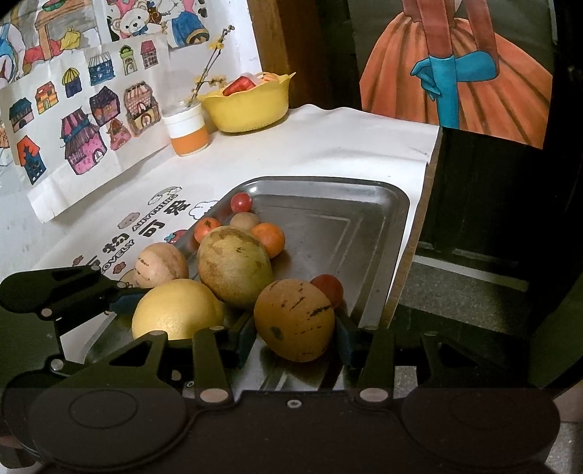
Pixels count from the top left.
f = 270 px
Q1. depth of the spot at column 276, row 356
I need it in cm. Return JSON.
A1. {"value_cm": 16.2}

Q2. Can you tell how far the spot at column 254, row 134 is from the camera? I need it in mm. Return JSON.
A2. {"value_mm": 516}

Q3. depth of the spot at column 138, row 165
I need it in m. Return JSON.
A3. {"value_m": 0.457}

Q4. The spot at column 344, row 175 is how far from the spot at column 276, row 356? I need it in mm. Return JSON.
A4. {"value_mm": 238}

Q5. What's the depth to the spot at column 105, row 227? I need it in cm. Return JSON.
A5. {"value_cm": 34.8}

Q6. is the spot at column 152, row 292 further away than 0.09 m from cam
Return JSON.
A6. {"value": true}

